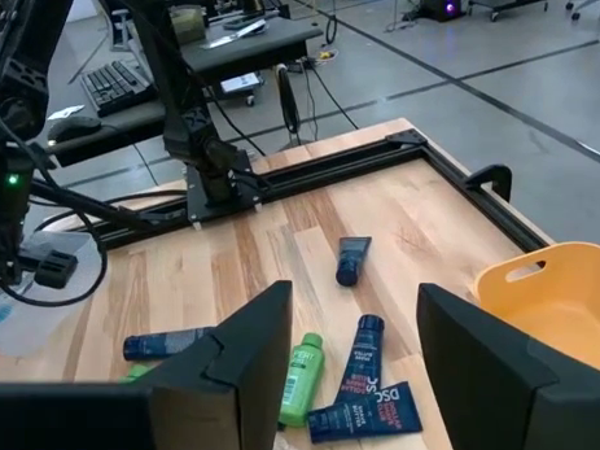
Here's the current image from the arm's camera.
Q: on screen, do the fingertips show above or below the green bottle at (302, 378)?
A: above
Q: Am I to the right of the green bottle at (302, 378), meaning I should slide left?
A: yes
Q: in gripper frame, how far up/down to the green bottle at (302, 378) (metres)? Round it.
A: 0.23 metres down
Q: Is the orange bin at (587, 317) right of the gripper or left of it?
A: right
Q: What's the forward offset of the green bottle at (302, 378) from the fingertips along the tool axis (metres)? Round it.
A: about 0.25 metres
